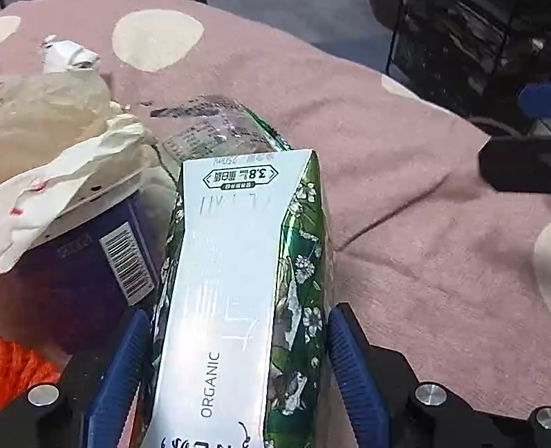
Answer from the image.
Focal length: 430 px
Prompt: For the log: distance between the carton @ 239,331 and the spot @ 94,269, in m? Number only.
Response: 0.064

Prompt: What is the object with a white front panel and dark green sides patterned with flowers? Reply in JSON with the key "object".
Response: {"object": "drink carton"}

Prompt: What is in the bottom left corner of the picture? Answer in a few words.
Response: a bright orange, knitted-looking item

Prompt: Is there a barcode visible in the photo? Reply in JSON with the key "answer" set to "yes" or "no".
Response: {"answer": "yes"}

